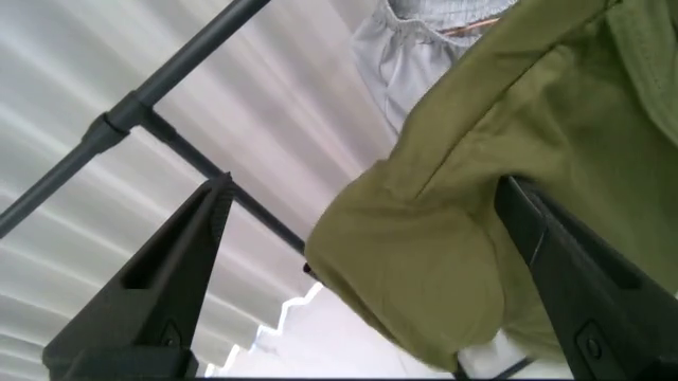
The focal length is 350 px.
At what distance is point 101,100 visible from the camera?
910 millimetres

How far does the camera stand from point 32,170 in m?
0.97

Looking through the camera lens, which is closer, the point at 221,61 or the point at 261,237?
the point at 221,61

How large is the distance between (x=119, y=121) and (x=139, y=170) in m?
0.78

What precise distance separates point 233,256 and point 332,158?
564 millimetres

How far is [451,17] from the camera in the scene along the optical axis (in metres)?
0.48

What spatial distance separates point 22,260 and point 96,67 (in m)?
0.71

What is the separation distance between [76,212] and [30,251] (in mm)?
206

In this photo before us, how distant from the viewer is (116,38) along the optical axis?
2.774ft

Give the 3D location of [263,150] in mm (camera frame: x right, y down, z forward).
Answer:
(-242, -138, 1150)

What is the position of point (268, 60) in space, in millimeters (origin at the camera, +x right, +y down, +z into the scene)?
(-194, -383, 993)

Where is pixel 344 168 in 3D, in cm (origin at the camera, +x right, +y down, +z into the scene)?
(3.6, -8.5, 127.4)

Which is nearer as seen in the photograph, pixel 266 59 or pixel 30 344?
pixel 266 59

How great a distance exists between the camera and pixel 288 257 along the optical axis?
1.44 meters

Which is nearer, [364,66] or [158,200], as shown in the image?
[364,66]

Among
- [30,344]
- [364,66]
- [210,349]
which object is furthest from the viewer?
[210,349]

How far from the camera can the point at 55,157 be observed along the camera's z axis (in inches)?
37.79

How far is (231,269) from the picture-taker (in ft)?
4.59

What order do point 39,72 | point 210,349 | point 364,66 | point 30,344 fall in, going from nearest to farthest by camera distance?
point 364,66
point 39,72
point 30,344
point 210,349

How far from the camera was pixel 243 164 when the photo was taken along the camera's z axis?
115.8cm

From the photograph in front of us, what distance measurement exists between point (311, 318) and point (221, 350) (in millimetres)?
475

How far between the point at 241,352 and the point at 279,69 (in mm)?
1345

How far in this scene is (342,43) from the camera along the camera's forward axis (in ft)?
3.34
